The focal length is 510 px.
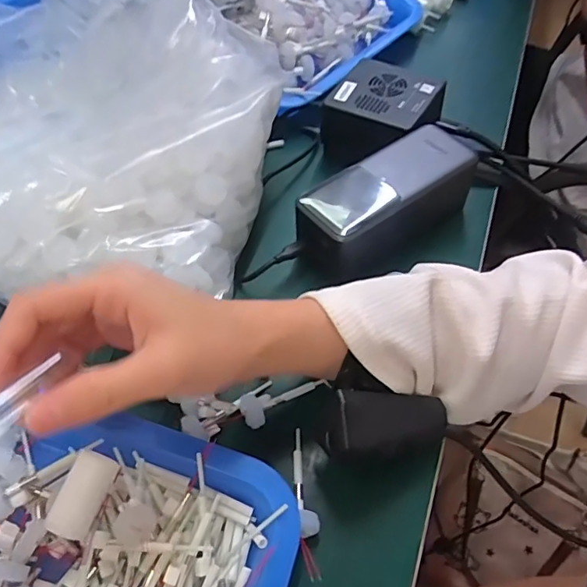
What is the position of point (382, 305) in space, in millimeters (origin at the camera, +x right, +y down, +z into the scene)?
(45, 9, 261)

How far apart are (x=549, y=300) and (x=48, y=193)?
0.289 meters

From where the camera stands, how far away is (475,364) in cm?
27.2

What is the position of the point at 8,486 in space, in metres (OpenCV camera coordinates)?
(-0.148, 0.102, 0.247)

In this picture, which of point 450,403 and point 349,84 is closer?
point 450,403

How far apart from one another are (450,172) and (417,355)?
164 millimetres

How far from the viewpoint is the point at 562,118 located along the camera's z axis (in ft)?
2.599

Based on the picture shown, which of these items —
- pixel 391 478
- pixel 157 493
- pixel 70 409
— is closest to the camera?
pixel 70 409

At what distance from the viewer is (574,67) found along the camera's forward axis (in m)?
0.825

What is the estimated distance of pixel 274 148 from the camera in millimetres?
472

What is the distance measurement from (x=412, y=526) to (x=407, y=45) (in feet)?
1.571

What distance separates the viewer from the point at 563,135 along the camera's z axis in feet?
2.568

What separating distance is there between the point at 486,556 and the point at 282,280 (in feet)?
2.347

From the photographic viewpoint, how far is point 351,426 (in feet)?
0.796

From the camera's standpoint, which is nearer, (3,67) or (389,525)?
(389,525)

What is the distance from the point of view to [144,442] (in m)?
0.259

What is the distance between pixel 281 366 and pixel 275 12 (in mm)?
377

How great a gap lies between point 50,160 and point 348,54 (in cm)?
31.9

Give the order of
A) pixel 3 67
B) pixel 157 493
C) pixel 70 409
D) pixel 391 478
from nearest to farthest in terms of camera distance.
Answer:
pixel 70 409, pixel 157 493, pixel 391 478, pixel 3 67

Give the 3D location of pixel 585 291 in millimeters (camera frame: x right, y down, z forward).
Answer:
(157, 2, 281)

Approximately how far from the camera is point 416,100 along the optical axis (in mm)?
421

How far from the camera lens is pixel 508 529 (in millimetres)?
792

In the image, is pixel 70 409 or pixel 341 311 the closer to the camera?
pixel 70 409
